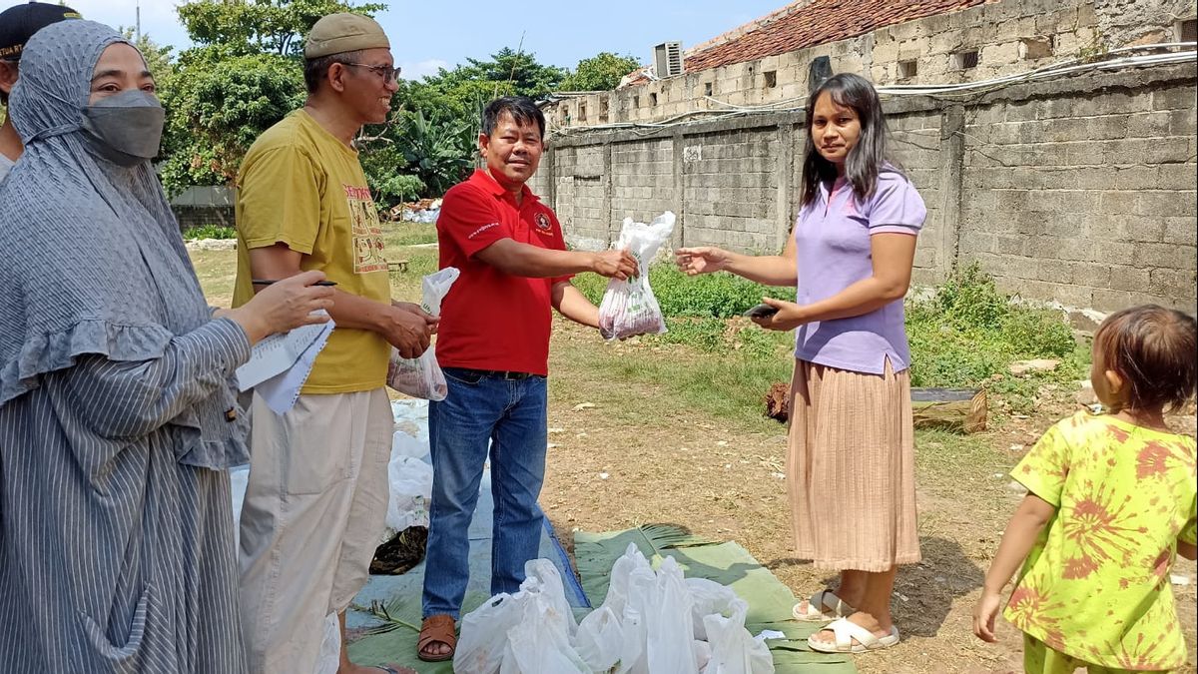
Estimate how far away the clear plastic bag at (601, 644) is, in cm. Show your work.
Edges: (601, 606), (600, 673)
Real size ≈ 19.1 cm
Apparent size = √((601 - 600)² + (673 - 606)²) = 67 px
Focal length ≈ 930 px
Depth = focal length × real size / apparent size = 930 × 19.1 / 67 = 265.1 cm
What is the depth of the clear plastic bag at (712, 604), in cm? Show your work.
Edges: (705, 578), (705, 640)
Real size ≈ 19.2 cm
Apparent size = 640 - 578 = 62 px
Depth = focal length × real size / apparent size = 930 × 19.2 / 62 = 288.0 cm
